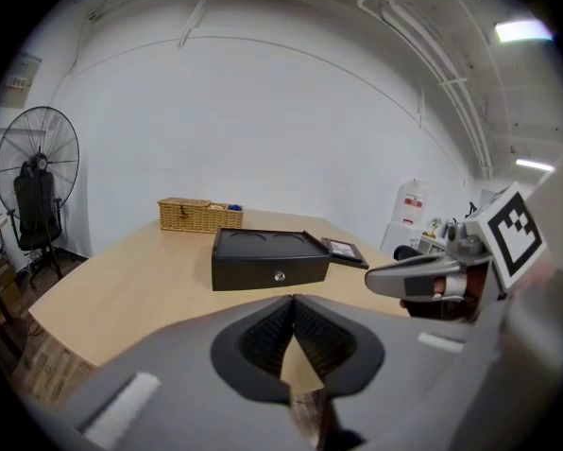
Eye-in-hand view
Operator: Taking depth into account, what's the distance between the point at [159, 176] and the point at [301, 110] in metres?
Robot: Looks like 1.112m.
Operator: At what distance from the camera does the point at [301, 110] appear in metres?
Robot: Estimated at 0.865m.
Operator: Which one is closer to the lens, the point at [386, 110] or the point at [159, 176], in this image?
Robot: The point at [159, 176] is closest.
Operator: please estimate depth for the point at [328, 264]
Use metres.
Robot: It's 0.302m away.
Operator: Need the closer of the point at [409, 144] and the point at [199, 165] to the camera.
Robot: Looks like the point at [199, 165].
